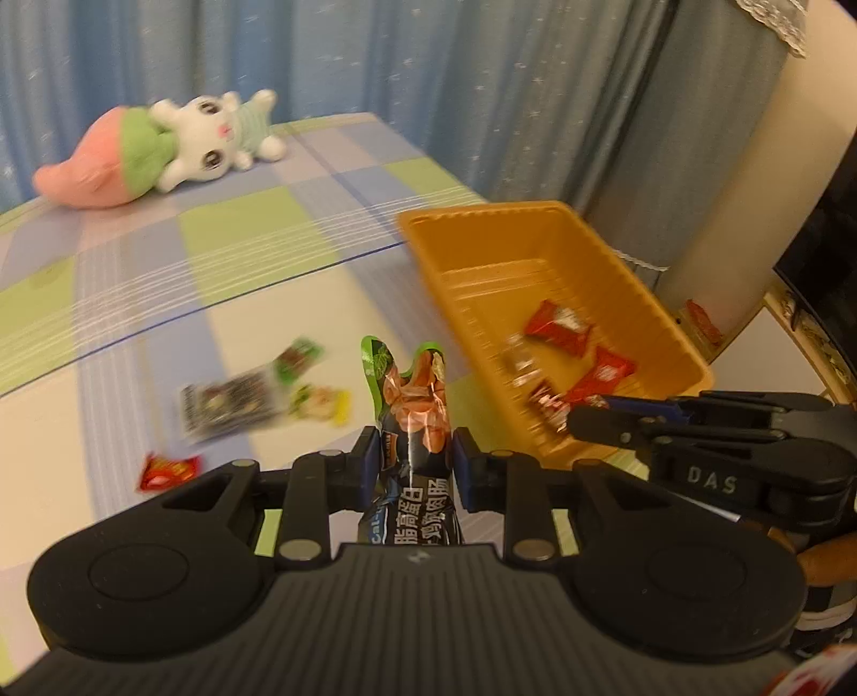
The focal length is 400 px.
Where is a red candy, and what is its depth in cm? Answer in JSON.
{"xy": [557, 325], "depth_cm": 35.2}
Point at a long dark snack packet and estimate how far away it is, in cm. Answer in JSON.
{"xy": [412, 508], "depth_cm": 12.9}
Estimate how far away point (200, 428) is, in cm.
25.2
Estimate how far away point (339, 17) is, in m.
0.546
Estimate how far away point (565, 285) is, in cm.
43.0
